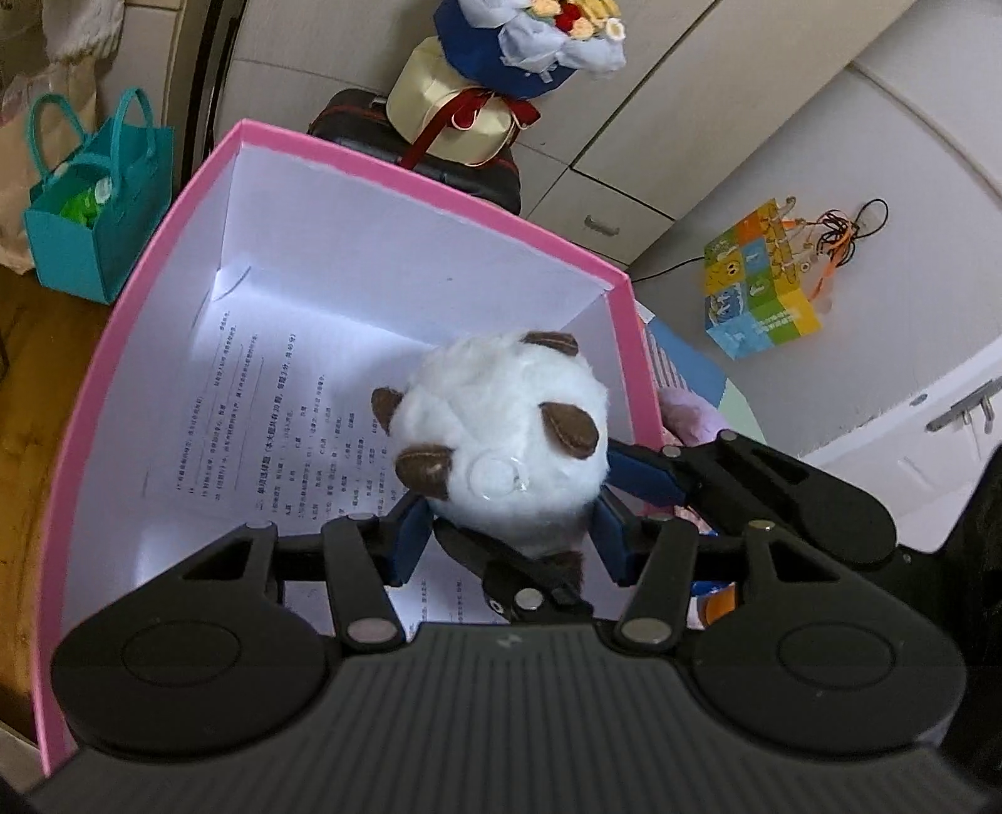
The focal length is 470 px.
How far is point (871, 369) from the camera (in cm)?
60.2
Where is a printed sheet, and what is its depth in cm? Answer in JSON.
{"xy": [270, 407], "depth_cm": 21.3}
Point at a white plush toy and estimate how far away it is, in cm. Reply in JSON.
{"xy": [501, 426], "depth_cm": 12.8}
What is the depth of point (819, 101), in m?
0.739
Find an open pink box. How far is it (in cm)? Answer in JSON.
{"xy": [401, 179], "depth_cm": 18.2}
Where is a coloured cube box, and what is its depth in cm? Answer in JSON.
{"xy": [761, 282], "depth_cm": 70.9}
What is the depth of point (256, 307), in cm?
22.9
